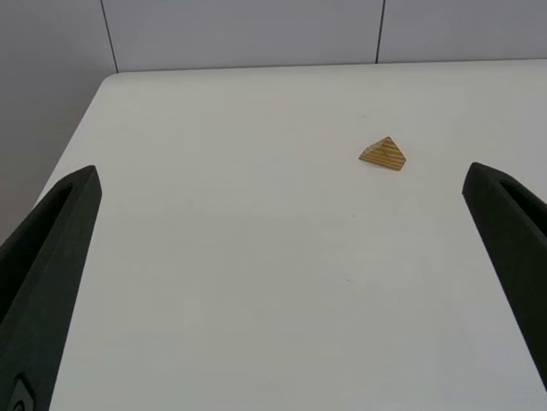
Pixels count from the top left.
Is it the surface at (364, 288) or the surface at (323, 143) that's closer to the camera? surface at (364, 288)
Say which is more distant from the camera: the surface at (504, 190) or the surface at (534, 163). surface at (534, 163)
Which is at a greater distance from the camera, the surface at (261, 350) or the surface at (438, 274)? surface at (438, 274)
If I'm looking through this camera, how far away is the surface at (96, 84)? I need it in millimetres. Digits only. 731
